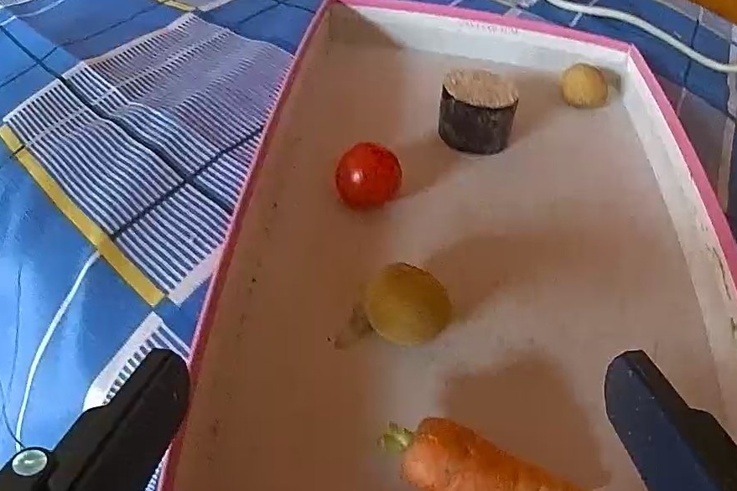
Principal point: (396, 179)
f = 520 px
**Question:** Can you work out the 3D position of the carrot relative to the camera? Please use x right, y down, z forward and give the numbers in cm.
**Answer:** (1.4, 6.6, 12.0)

